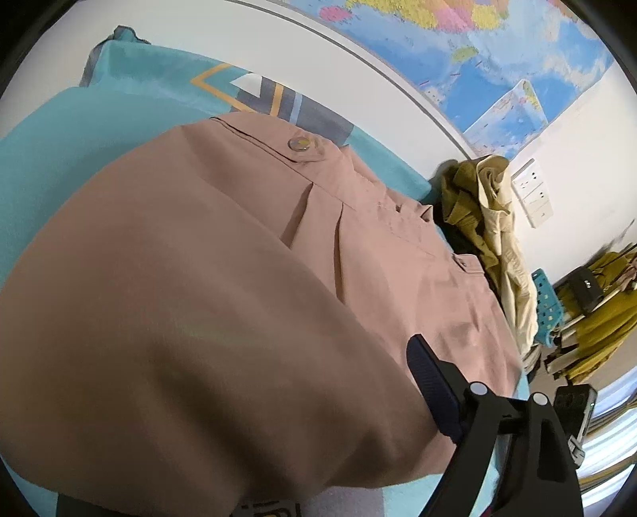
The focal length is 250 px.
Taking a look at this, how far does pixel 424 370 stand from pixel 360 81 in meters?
0.35

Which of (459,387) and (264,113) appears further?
(264,113)

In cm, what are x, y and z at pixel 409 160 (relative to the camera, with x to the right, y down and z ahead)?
(15.6, -19.1, 37.1)

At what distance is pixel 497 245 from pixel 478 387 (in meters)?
0.41

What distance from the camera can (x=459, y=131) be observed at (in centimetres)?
31.3

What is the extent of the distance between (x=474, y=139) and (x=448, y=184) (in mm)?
103

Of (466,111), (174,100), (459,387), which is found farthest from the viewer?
(466,111)

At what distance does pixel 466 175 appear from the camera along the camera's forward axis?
34.7 cm

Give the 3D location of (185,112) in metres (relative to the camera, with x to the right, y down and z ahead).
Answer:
(-0.155, -0.186, 0.210)

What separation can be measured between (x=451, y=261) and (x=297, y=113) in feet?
0.91

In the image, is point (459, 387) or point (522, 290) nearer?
point (459, 387)

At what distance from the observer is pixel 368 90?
0.27 metres

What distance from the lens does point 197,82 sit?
0.716ft

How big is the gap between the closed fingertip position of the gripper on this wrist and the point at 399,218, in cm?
14.8

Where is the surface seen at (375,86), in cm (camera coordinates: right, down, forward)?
(7.9, -26.0, 26.5)

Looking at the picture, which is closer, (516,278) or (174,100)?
(174,100)

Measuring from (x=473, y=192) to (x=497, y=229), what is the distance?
7.7cm

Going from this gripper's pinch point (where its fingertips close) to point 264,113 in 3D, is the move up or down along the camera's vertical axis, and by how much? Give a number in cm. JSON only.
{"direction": "up", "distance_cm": 24.7}

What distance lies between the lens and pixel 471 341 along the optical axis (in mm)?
204

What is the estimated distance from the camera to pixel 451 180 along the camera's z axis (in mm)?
382

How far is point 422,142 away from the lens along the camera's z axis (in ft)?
1.12

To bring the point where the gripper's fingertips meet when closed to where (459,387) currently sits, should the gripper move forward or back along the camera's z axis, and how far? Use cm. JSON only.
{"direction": "back", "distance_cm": 5.6}

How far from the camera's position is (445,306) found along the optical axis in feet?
0.70

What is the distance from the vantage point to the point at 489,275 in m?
0.39

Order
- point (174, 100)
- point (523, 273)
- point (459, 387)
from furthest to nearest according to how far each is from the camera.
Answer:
point (523, 273) > point (174, 100) > point (459, 387)

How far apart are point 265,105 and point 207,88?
0.09 meters

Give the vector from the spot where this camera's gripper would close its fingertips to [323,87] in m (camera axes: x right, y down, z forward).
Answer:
(0.007, -0.287, 0.136)
